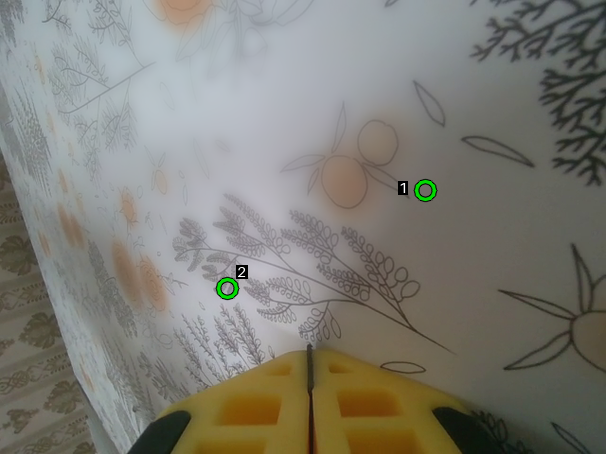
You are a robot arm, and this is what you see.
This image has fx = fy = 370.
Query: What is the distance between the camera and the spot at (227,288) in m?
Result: 0.120 meters
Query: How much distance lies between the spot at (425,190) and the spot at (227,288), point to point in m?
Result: 0.080 meters
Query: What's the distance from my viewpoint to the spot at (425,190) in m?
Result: 0.059 meters
